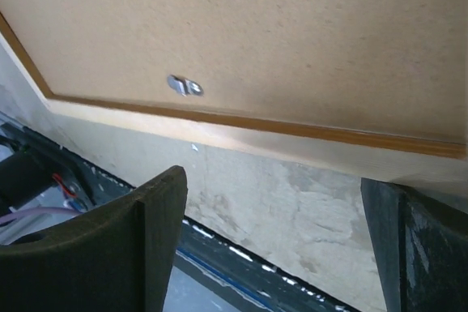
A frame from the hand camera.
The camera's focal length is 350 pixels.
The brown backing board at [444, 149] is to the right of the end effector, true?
Yep.
